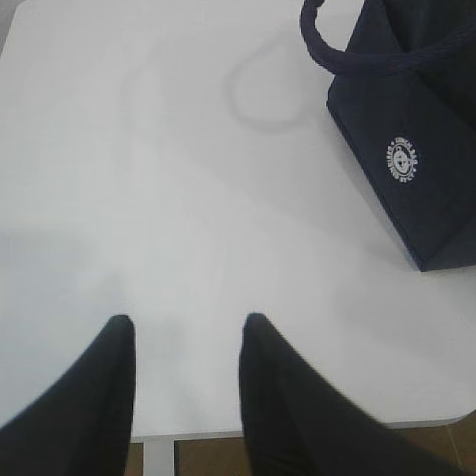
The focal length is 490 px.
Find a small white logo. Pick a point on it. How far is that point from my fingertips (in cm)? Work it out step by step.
Where the fingertips would meet: pixel (188, 365), depth ≈ 12.0 cm
Small white logo: pixel (402, 160), depth ≈ 36.7 cm
Forward = object depth - fingertip depth = 36.7 - 12.0 = 24.7 cm
Right of the fingertips ≈ 16.4 cm
Down from the fingertips ≈ -7.9 cm
Straight-line distance = √(forward² + right² + down²) = √(24.7² + 16.4² + (-7.9)²) = 30.7 cm
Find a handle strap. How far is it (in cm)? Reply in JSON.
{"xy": [342, 63], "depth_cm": 32.6}
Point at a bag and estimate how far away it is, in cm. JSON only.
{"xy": [411, 103], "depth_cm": 34.1}
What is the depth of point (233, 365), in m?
0.355
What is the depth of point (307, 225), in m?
0.425
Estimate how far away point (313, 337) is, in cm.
36.4
